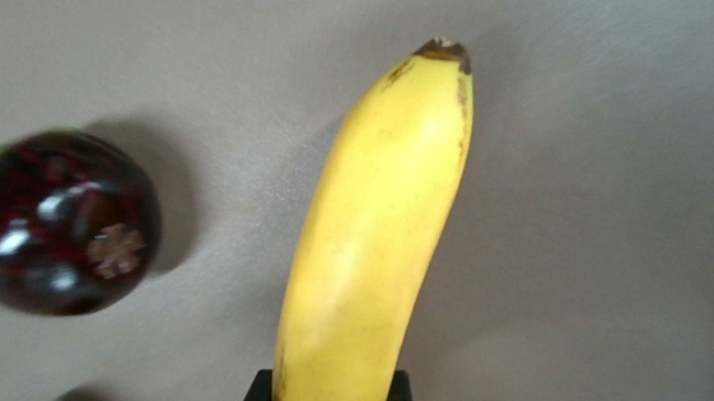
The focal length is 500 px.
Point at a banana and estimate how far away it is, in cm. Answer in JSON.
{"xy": [396, 164], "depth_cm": 12.0}
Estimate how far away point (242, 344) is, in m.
0.201
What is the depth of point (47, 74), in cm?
18.3
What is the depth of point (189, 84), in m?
0.181
